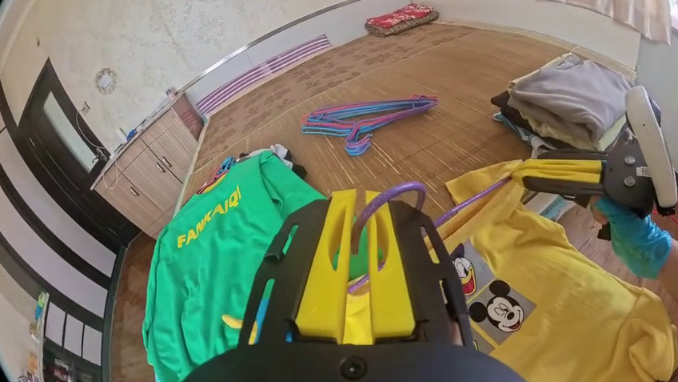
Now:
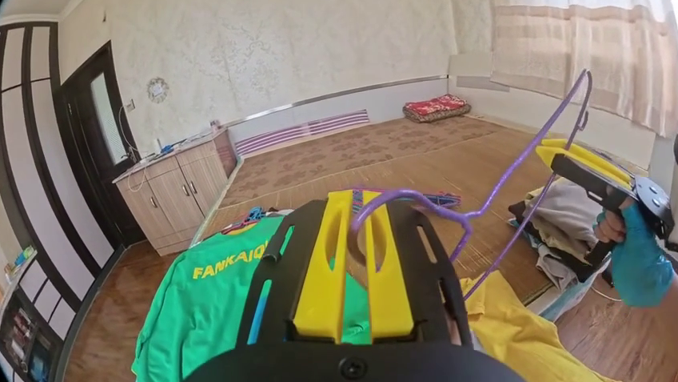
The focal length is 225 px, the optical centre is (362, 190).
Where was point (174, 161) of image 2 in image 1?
[141, 143]
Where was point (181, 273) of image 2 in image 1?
[167, 246]
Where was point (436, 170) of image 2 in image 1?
[407, 78]
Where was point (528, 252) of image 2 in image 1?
[520, 146]
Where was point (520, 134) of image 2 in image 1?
[494, 34]
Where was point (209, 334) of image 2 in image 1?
[200, 299]
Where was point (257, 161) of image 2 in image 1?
[223, 114]
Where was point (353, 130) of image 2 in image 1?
[315, 58]
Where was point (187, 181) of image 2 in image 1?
[159, 157]
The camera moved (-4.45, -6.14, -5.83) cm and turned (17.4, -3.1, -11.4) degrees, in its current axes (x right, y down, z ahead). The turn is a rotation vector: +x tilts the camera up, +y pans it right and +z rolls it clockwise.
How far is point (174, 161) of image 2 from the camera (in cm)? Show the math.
Match in image 1: (141, 143)
Lens distortion: too large to triangulate
Depth ≈ 154.0 cm
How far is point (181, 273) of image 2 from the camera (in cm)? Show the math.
Match in image 1: (167, 246)
Lens distortion: too large to triangulate
Depth ≈ 63.1 cm
